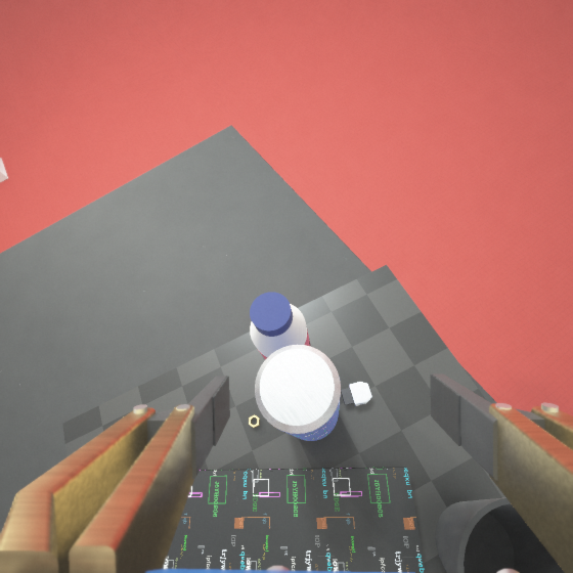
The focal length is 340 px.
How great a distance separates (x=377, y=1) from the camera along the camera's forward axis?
178.1cm

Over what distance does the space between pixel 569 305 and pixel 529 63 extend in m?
1.119

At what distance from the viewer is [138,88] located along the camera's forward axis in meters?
1.703

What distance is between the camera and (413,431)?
0.303 m

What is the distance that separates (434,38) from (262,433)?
6.403 feet

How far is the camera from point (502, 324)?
0.957 m

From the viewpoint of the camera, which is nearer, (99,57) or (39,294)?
(39,294)

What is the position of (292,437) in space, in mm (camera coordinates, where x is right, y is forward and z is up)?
(5, 313, -141)

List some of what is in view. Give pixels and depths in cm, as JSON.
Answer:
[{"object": "nut", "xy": [251, 424], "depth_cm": 31.8}, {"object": "cup", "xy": [489, 539], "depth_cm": 26.0}, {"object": "bottle", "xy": [276, 323], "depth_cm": 23.6}, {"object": "book", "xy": [299, 521], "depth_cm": 26.9}, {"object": "plug", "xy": [356, 394], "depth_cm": 31.3}, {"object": "can", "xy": [299, 392], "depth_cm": 20.1}]

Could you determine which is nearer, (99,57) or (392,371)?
(392,371)

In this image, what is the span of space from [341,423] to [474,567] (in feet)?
0.452

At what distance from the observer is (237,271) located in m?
0.401

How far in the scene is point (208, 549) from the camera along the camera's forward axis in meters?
0.268

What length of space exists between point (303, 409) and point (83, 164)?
1706 mm

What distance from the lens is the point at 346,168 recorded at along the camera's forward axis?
1292mm

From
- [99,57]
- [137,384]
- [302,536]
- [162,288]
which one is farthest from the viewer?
[99,57]

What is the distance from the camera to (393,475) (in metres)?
0.274

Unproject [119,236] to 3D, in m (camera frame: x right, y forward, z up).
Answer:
(-0.223, 0.449, 0.066)
